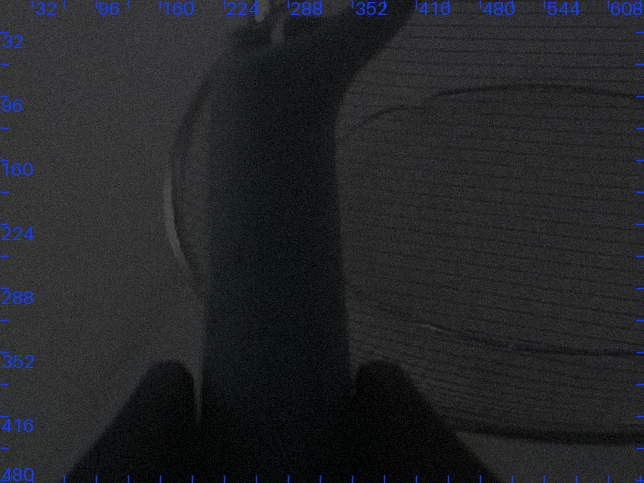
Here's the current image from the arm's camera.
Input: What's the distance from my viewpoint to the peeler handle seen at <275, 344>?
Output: 0.105 meters
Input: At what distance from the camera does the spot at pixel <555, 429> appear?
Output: 0.297 meters
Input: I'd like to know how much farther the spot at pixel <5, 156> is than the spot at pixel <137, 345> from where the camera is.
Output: 0.085 meters
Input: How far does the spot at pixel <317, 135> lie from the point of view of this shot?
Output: 0.115 meters
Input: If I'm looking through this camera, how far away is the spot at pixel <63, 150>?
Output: 0.514 meters
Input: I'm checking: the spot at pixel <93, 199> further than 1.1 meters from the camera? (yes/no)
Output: no
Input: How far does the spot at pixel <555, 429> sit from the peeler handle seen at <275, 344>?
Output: 0.215 meters
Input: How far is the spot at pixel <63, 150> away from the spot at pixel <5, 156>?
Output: 0.045 meters
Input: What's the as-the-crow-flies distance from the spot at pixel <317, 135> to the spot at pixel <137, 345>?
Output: 0.351 meters
